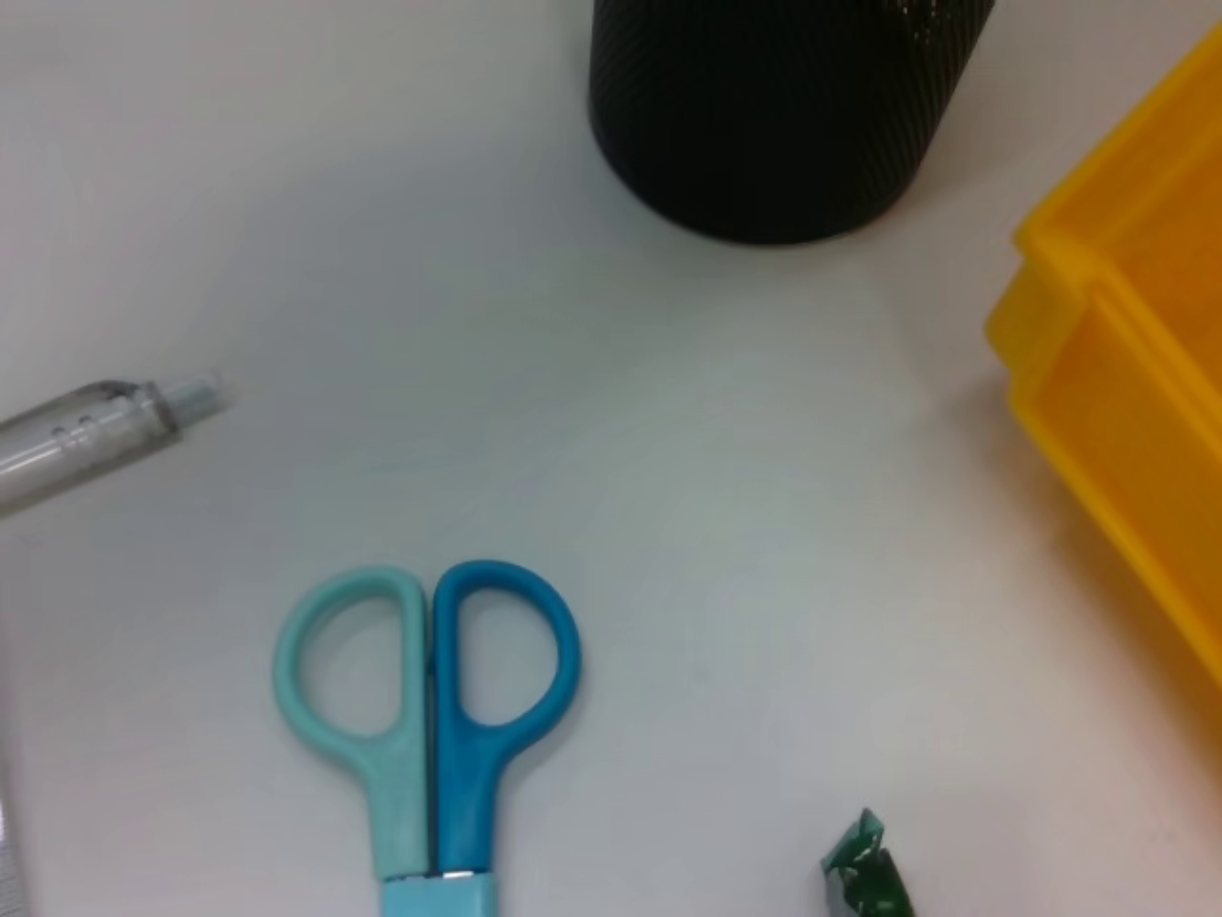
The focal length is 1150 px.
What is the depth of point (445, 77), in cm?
27.1
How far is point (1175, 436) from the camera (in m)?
0.179
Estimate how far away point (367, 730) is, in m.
0.205
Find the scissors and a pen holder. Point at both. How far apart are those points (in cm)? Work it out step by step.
Scissors: pixel (428, 728), depth: about 20.4 cm
Pen holder: pixel (785, 94), depth: about 21.9 cm
Gap across the image: about 13.3 cm
Depth gap = 21.9 - 20.4 = 1.5 cm
Total distance = sqrt(gap across the image^2 + depth gap^2) = sqrt(13.3^2 + 1.5^2) = 13.4 cm
